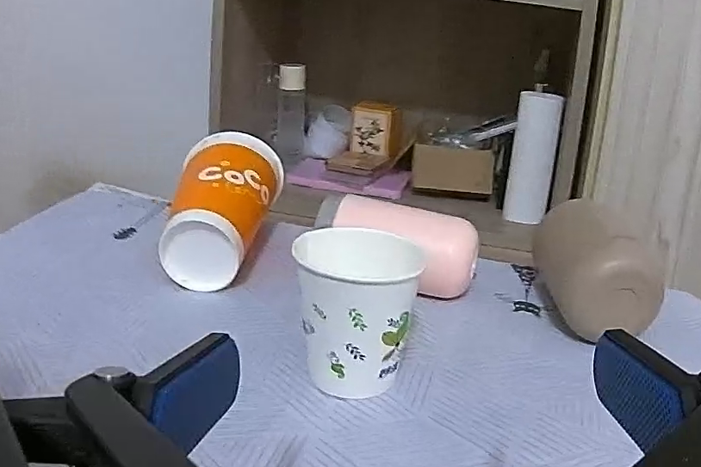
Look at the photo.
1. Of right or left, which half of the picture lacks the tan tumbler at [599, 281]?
Left.
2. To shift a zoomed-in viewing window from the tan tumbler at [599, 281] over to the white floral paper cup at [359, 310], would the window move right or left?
Left.
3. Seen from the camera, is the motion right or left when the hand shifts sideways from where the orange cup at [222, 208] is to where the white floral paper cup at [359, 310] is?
Right.
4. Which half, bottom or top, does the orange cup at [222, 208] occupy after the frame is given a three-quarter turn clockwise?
Bottom.
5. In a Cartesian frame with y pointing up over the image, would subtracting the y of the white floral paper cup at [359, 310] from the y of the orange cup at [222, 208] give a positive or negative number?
Positive.
